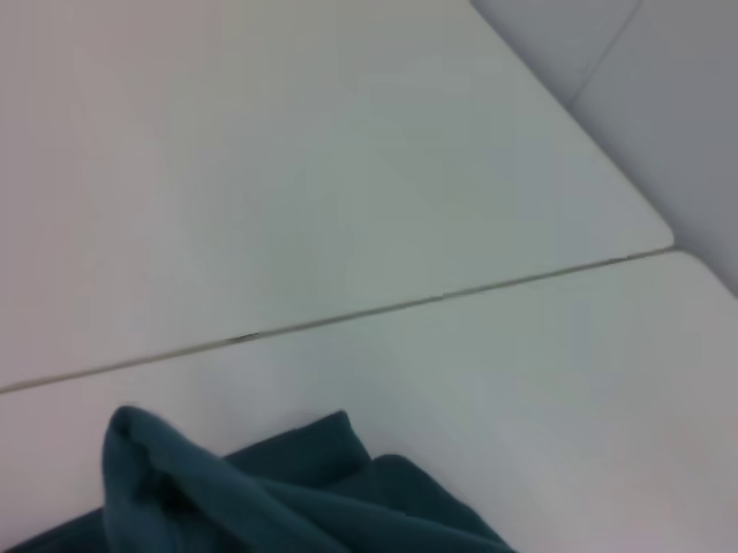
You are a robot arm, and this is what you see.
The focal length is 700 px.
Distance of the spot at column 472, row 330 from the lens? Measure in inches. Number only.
18.5
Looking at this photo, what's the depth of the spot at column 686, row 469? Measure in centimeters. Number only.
46.5
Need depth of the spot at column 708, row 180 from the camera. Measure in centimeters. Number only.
65.7
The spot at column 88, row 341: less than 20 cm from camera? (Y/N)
N
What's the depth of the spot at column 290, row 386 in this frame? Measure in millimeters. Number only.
382
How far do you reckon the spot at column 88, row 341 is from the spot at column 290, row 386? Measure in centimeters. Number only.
10.5
